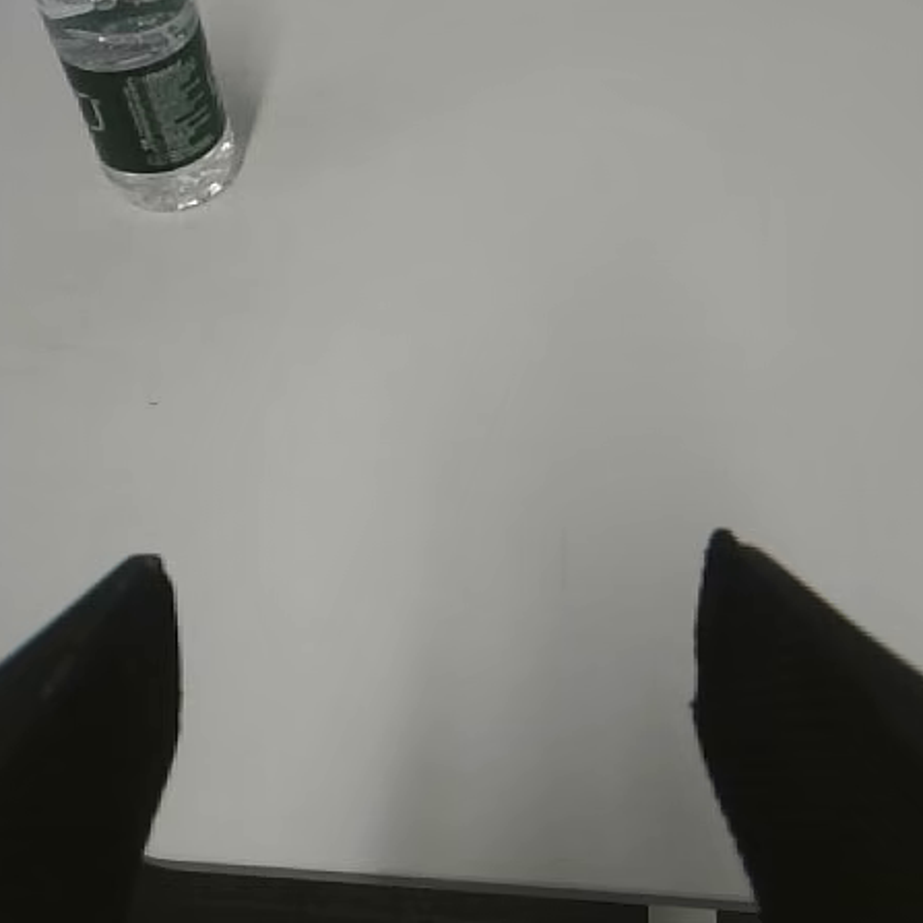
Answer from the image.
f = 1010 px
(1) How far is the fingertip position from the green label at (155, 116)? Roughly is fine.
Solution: about 35 cm
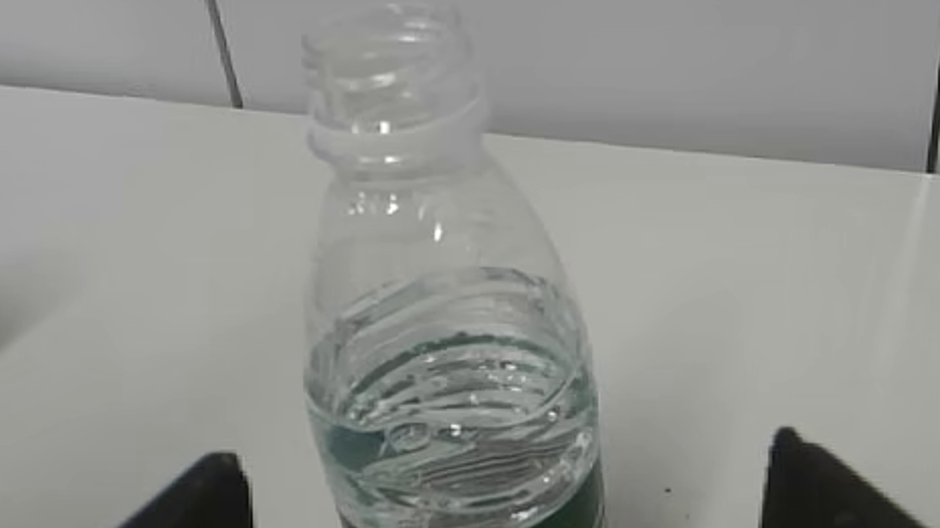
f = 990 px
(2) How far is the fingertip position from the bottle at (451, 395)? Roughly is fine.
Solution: about 7 cm
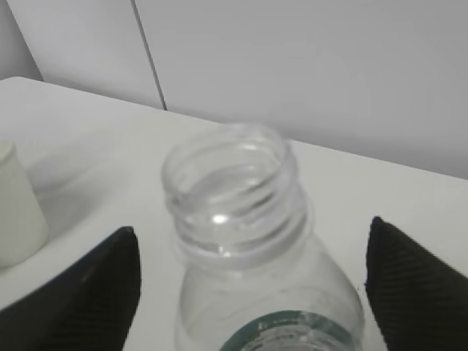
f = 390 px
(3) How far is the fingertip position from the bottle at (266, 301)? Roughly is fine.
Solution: about 15 cm
